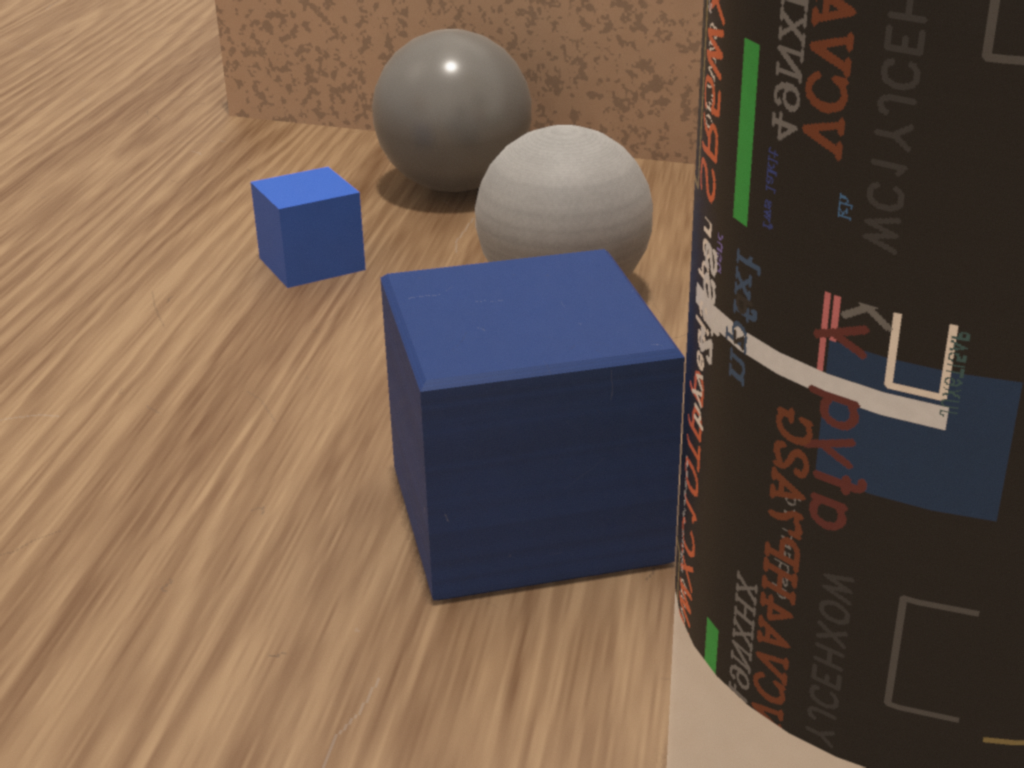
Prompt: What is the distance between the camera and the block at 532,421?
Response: 8.1 inches.

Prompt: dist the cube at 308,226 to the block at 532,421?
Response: 5.1 inches.

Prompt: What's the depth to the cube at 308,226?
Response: 12.5 inches.

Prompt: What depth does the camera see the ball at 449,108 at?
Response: 13.6 inches.

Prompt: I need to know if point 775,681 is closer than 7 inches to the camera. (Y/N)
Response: Y.

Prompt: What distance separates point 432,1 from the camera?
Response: 15.5 inches.

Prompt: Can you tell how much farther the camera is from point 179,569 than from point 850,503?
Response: 4.2 inches.

